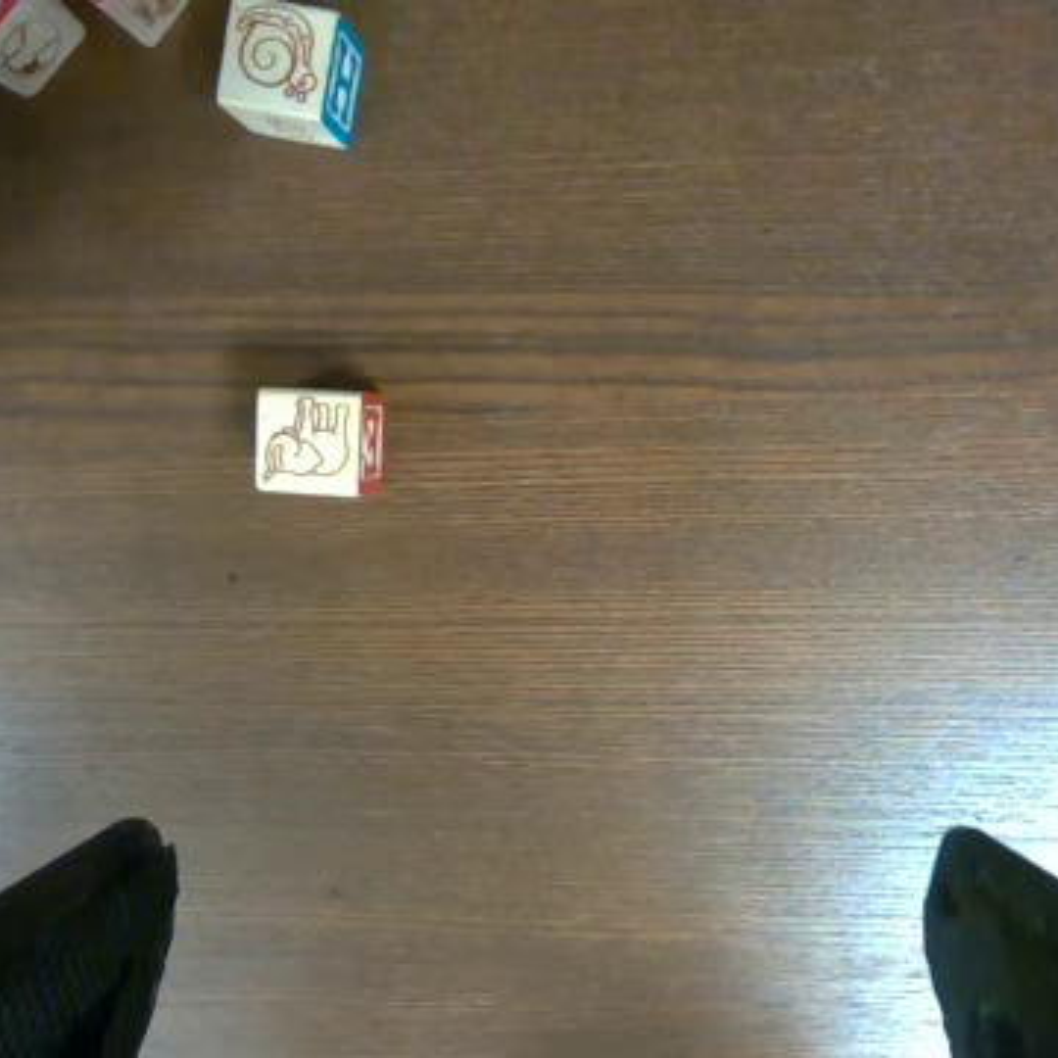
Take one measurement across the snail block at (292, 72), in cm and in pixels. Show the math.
True size ≈ 4.0 cm
Edge pixels: (225, 61), (364, 84)
Apparent size = √((364 − 225)² + (84 − 61)²) = 141 px
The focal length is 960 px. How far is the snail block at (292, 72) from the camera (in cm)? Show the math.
Distance from the camera = focal length × true size / apparent size = 960 × 4.0 / 141 = 27.2 cm
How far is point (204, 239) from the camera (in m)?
0.301
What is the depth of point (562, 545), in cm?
30.3
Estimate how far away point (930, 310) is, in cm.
28.7
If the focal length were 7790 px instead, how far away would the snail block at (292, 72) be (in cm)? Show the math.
Distance from the camera = focal length × true size / apparent size = 7790 × 4.0 / 141 = 221.0 cm
